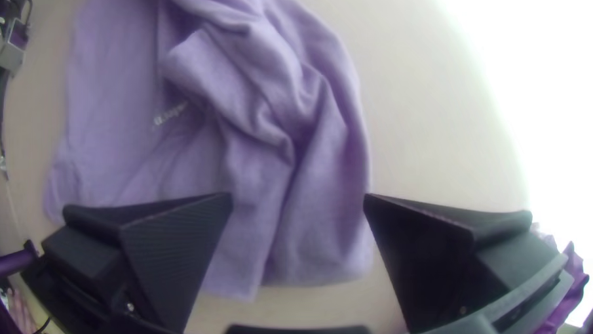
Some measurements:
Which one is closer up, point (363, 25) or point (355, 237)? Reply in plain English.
It looks like point (355, 237) is nearer.
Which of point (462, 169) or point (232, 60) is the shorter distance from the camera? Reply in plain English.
point (232, 60)
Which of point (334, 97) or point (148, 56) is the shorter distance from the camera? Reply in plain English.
Looks like point (334, 97).
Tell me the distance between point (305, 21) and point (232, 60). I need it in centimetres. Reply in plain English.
Around 5.9 cm, point to point.
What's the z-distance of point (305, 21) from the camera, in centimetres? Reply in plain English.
I'd say 12.7 cm.
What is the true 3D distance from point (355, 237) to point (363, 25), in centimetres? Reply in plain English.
I get 18.2 cm.
